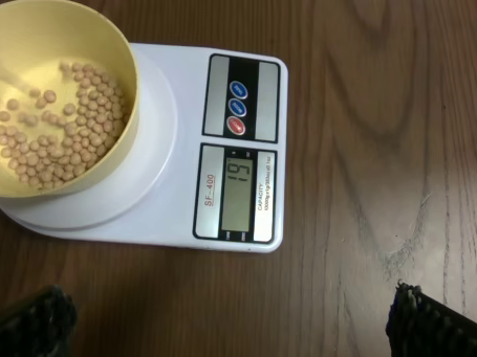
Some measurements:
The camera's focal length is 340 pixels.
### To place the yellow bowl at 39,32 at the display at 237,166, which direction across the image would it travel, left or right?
right

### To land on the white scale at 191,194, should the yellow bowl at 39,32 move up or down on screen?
down

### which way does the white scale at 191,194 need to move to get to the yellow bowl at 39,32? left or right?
left

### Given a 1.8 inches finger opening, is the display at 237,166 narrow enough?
yes

